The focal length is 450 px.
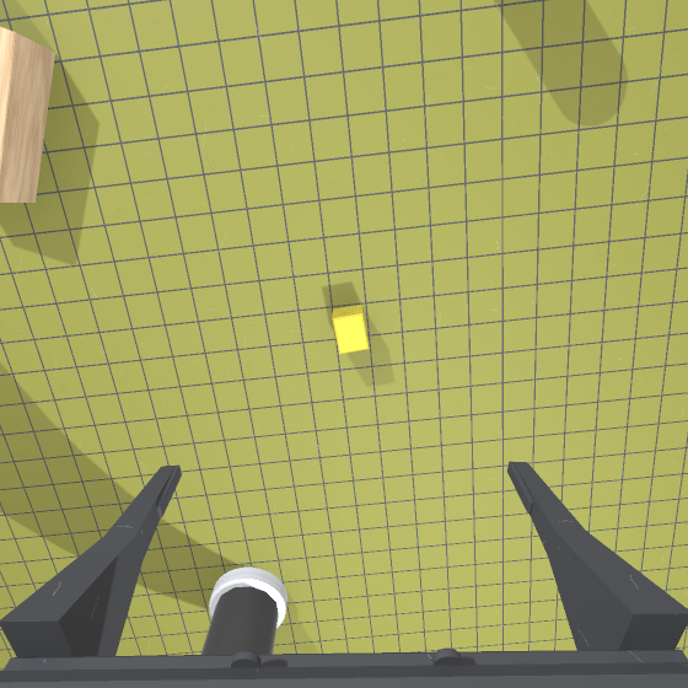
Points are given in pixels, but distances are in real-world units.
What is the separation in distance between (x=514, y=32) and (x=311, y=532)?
52.3 cm

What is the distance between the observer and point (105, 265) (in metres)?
0.42

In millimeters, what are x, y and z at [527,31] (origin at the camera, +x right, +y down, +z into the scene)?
(149, -254, 363)

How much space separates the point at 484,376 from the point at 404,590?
0.939ft

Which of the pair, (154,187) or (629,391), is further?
(629,391)

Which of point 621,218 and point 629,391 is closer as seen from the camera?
point 621,218

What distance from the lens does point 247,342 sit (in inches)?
17.40

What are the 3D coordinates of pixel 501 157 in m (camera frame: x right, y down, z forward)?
(0.139, -0.163, 0.392)

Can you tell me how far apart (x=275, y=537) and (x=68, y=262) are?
0.36 m

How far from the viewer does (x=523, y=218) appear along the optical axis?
16.04 inches

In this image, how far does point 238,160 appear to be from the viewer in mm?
391

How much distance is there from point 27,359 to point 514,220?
49.0 centimetres

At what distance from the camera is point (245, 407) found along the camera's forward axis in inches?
18.25

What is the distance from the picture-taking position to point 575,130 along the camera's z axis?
385mm

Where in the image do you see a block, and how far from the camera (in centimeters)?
(350, 329), 39.9 centimeters

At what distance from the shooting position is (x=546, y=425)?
472 mm

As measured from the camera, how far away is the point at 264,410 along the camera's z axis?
465 millimetres

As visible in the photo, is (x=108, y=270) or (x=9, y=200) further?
(x=108, y=270)
